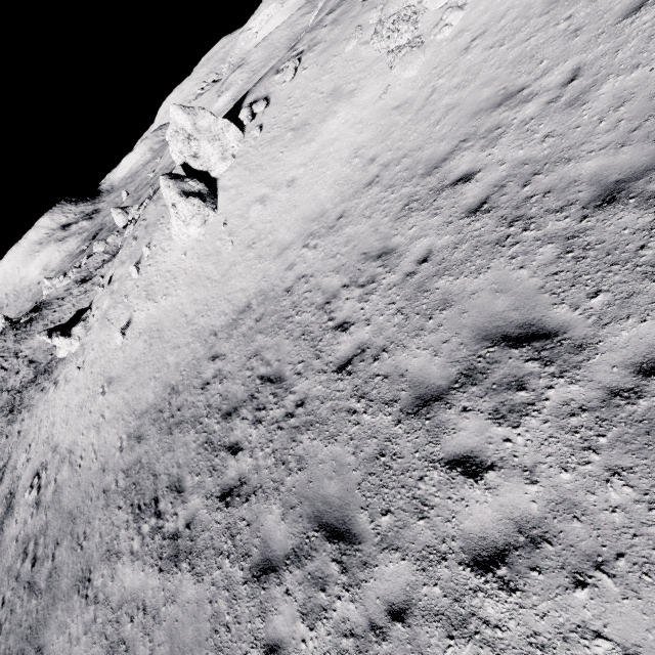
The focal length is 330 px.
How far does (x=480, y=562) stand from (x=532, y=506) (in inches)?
35.7

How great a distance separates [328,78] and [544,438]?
51.0ft

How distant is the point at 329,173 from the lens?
1171 centimetres

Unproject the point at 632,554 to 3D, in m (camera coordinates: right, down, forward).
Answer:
(2.80, 2.08, 3.01)

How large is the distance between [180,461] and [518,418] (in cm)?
899

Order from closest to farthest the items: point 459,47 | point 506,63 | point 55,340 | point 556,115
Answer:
point 556,115 < point 506,63 < point 459,47 < point 55,340

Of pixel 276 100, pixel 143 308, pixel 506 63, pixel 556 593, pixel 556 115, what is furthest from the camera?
pixel 143 308

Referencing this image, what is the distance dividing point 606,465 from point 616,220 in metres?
3.26

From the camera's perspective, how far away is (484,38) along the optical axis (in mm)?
8586

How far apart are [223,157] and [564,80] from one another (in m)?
14.3

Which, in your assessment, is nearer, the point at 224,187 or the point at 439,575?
the point at 439,575

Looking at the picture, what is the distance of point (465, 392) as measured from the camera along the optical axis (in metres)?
4.91

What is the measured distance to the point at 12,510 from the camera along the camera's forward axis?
629 inches

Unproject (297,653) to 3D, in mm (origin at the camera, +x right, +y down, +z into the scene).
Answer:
(-441, 4759, 4781)

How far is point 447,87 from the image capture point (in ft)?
29.3

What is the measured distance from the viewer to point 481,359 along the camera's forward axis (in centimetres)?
496

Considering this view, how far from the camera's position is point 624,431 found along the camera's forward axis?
3455mm

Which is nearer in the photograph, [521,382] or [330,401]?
[521,382]

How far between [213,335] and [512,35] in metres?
12.2

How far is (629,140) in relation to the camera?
489 centimetres

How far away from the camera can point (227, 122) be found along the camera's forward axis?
16.5 metres

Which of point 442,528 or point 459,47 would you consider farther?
point 459,47

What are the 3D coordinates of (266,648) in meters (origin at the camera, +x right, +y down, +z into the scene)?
(-0.96, 5.04, 5.14)
